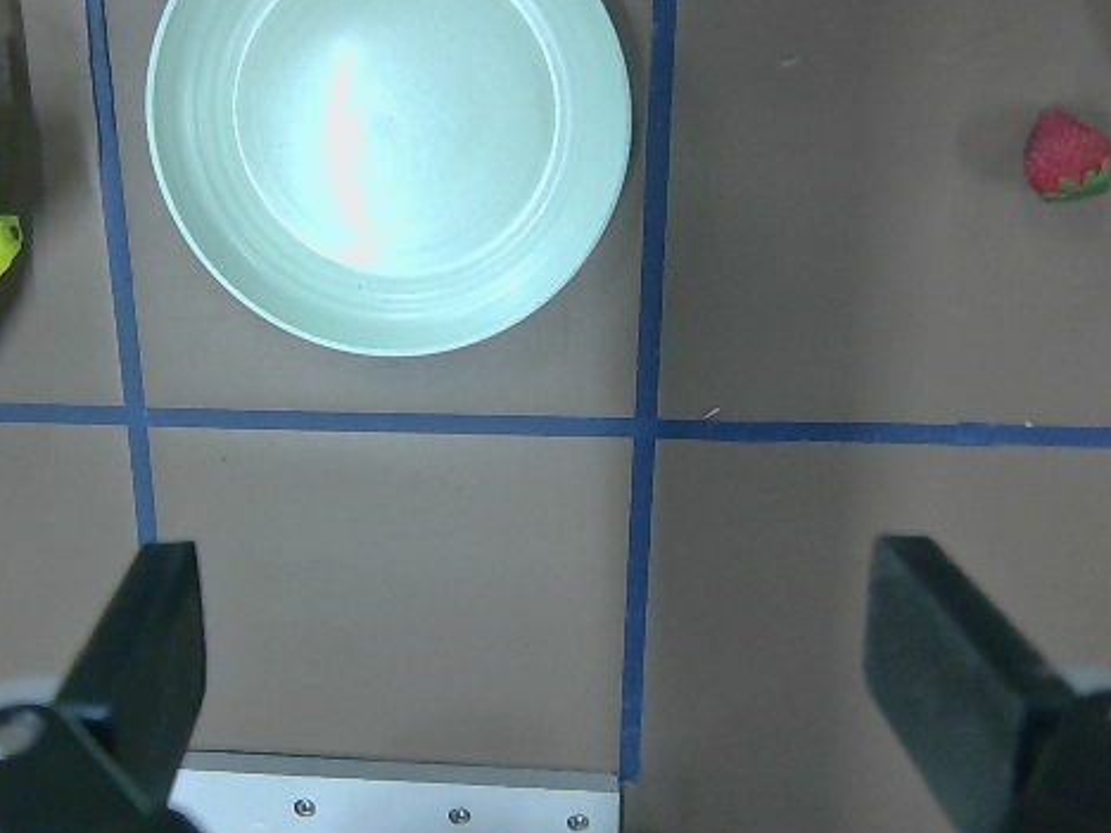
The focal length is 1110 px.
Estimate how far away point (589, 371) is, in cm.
50.0
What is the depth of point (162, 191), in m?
0.464
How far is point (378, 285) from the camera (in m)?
0.487
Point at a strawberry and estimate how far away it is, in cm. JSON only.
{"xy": [1069, 157], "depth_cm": 43.1}
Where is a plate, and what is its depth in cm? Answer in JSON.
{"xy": [390, 81], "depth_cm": 46.4}
